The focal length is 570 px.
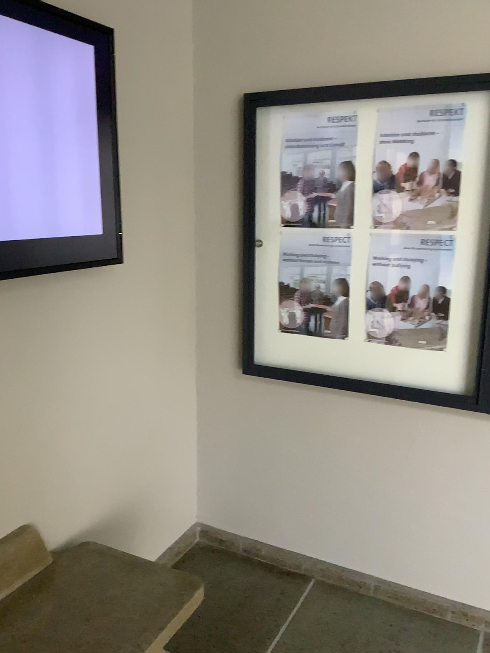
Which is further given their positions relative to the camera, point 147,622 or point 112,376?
point 112,376

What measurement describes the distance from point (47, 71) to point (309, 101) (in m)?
0.96

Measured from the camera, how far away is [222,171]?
93.4 inches

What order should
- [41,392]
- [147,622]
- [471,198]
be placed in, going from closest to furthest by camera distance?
[147,622]
[41,392]
[471,198]

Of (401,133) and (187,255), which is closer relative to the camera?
(401,133)

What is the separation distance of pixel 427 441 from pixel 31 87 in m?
1.79

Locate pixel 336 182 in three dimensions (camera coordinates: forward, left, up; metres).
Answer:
(2.15, -0.34, 0.54)

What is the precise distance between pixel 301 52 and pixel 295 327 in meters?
1.05

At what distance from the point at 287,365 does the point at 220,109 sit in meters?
1.08

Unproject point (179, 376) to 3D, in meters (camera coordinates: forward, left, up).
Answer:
(2.52, 0.29, -0.22)

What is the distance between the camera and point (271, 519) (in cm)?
259

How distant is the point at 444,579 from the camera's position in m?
2.27

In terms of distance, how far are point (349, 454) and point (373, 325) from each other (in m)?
0.55

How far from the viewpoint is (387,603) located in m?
2.32

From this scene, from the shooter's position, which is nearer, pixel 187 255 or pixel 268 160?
pixel 268 160

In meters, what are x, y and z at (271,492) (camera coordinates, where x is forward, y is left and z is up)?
(2.56, -0.12, -0.74)

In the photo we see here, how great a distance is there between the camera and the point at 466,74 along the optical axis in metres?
1.87

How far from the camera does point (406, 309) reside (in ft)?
6.97

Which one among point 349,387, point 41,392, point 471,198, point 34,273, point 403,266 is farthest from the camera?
point 349,387

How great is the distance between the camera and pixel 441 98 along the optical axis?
1.92 metres

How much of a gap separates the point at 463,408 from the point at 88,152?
1561 millimetres

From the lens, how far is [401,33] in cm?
195

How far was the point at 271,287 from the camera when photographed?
233 cm
